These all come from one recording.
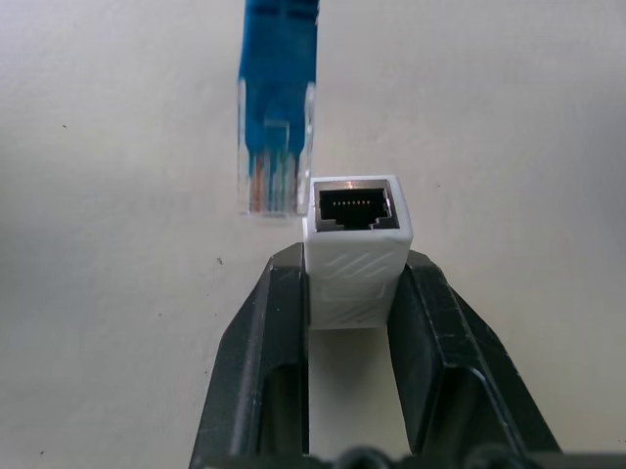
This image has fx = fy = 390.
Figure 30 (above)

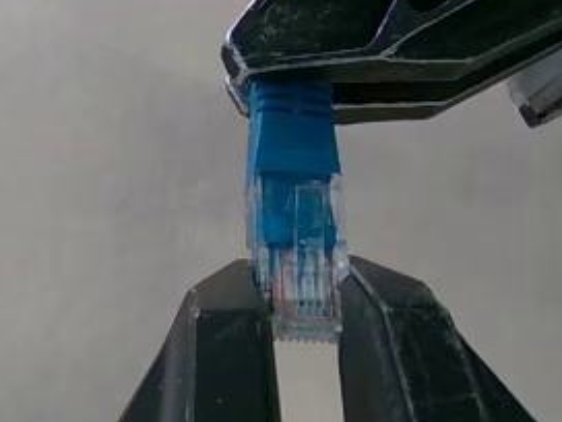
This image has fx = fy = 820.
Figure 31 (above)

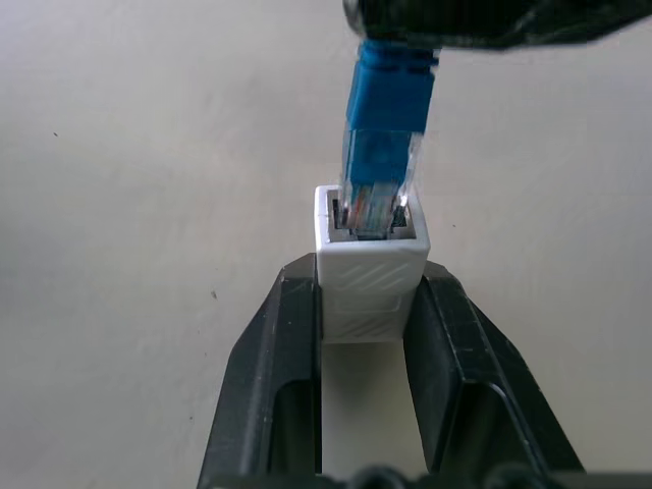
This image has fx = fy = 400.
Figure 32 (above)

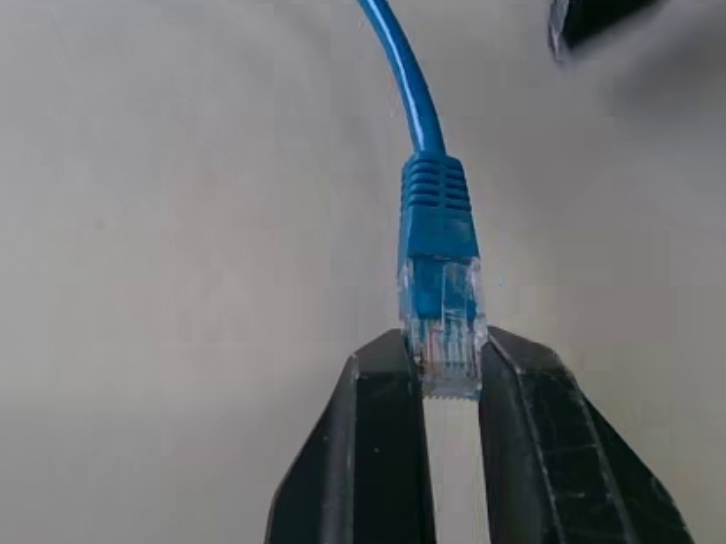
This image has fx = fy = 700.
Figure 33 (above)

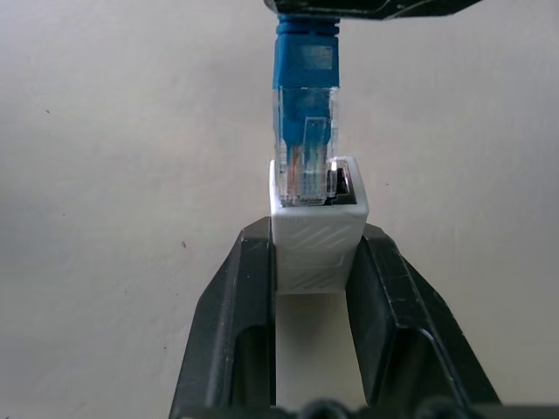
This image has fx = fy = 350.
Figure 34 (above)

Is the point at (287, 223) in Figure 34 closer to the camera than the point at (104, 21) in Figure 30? yes
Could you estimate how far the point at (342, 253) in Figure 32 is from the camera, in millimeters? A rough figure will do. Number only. 74
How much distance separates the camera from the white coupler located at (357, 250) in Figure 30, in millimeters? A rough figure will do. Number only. 75
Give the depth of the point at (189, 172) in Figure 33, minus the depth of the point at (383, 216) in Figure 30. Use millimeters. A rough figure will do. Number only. 64
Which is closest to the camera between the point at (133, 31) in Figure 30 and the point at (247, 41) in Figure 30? point at (247, 41) in Figure 30
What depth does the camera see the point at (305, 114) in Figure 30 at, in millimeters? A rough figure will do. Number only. 68
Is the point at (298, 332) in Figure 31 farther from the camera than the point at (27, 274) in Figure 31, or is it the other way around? point at (27, 274) in Figure 31
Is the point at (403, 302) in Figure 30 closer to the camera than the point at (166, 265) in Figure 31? yes
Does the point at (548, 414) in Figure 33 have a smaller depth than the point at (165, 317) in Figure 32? yes
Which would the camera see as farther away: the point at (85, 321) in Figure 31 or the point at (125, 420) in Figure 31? point at (85, 321) in Figure 31
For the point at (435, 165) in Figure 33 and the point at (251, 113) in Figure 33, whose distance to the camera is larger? point at (251, 113) in Figure 33
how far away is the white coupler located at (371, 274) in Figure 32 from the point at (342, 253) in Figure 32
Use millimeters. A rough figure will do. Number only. 8
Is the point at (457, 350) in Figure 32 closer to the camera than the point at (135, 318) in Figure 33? yes
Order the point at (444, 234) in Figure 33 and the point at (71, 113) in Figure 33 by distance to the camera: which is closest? point at (444, 234) in Figure 33
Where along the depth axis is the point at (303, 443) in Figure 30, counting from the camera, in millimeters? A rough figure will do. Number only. 67
